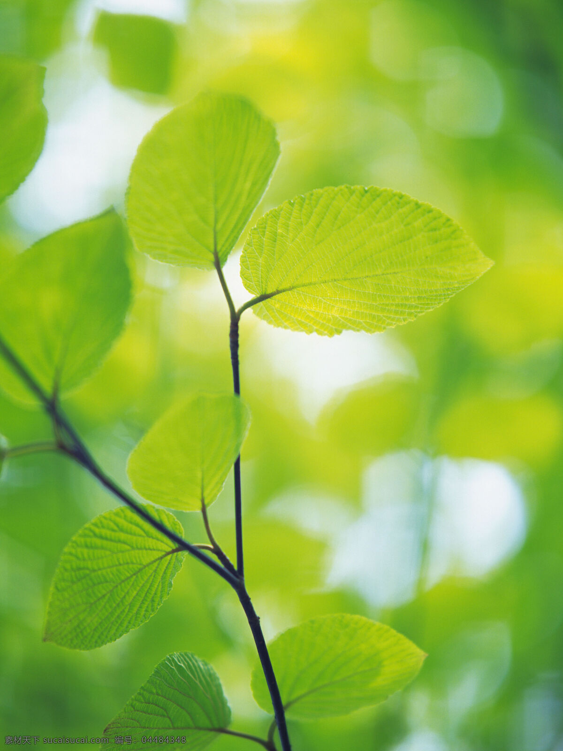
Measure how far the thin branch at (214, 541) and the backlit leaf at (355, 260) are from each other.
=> 88 mm
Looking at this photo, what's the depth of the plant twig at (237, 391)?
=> 167 mm
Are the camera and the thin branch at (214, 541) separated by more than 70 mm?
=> yes
